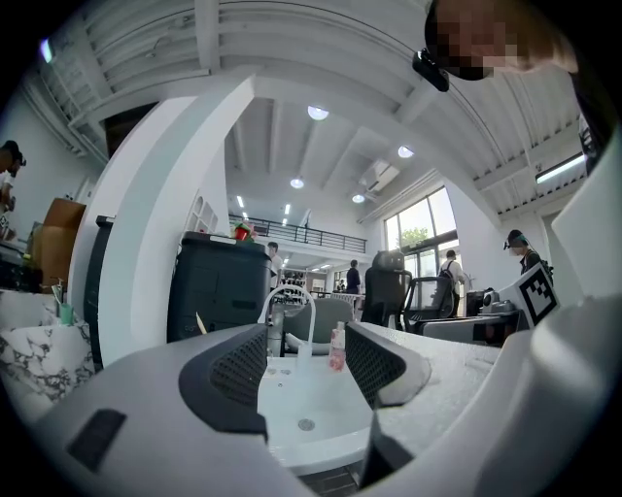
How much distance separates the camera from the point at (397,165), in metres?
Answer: It's roughly 4.628 m from the lens.
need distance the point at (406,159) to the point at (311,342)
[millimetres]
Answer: They're about 6305 mm apart.
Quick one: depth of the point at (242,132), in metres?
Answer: The camera is 4.162 m from the point at (242,132).
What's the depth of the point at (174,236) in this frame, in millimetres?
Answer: 526 mm from the camera.
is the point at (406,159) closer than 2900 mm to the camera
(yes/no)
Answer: no
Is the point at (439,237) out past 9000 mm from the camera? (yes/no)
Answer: no
